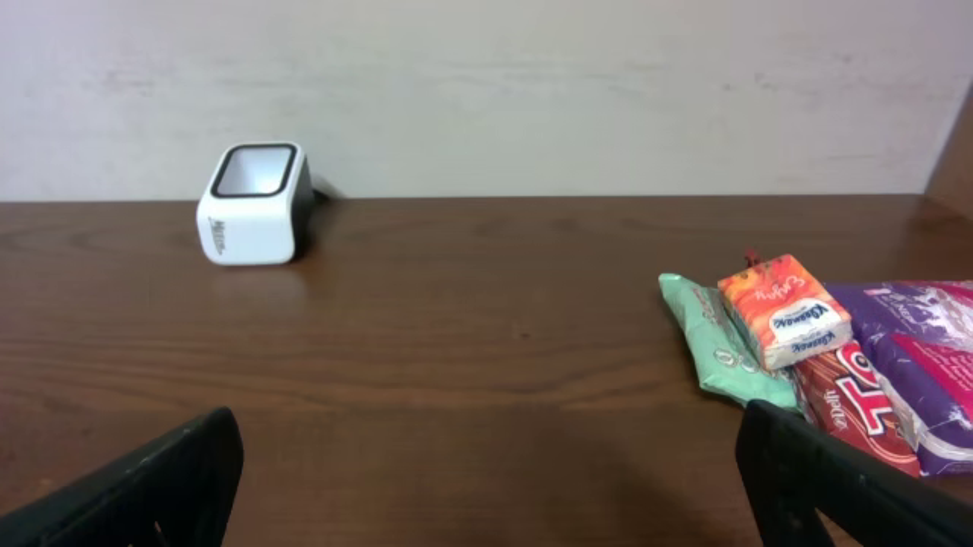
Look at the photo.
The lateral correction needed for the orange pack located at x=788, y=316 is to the right.
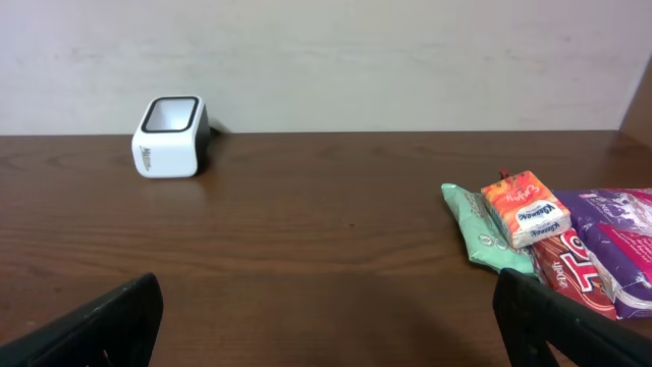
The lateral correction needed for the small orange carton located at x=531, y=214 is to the right.
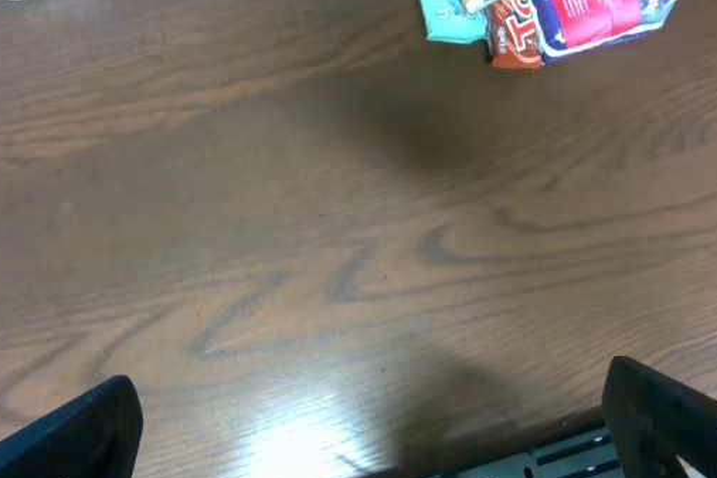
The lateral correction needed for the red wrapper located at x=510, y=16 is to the right.
